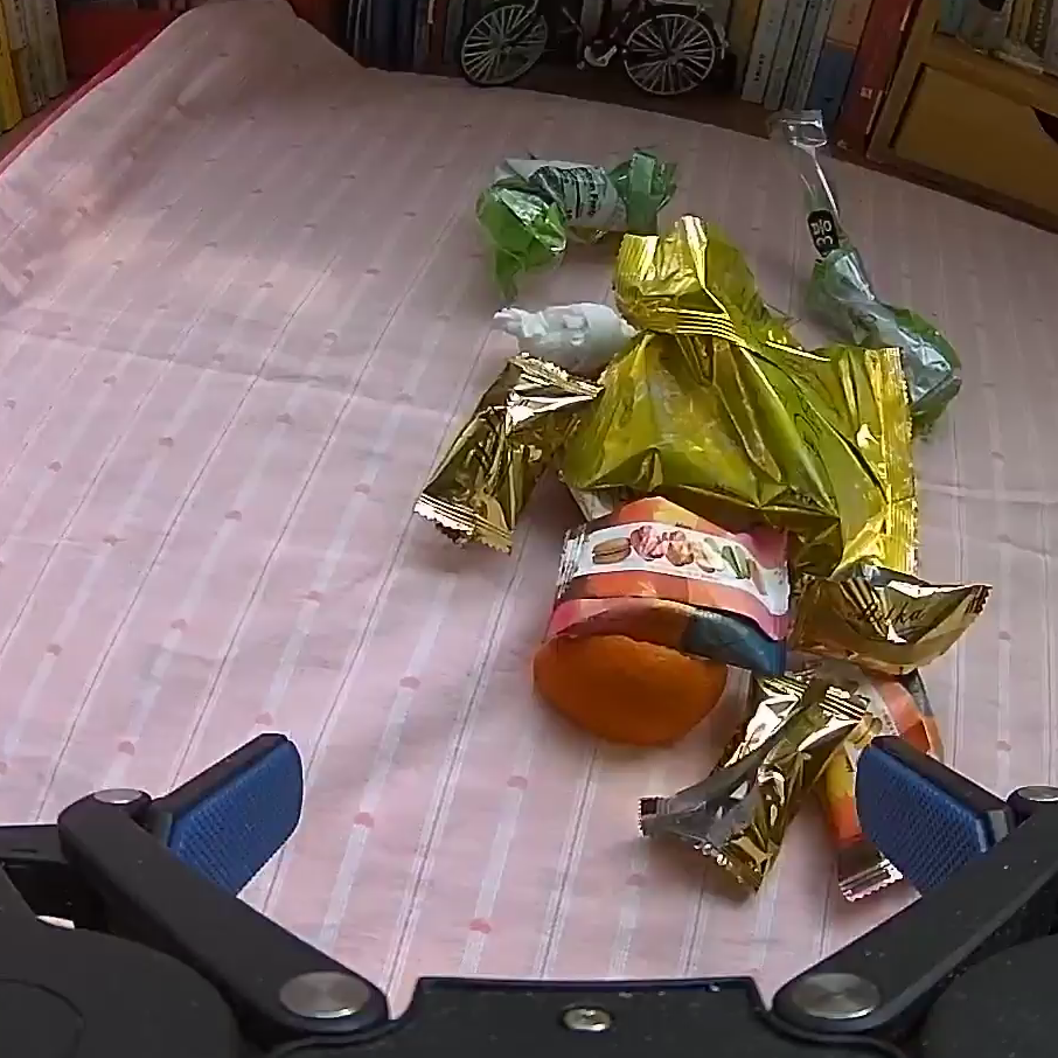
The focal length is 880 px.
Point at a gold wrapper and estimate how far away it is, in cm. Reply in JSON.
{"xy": [484, 478], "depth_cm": 31.2}
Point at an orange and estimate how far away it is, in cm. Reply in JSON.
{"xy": [626, 689], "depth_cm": 27.5}
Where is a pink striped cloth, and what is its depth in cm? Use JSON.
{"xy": [95, 526], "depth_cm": 30.6}
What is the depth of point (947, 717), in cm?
31.0
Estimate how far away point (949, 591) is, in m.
0.28
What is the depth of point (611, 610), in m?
0.27
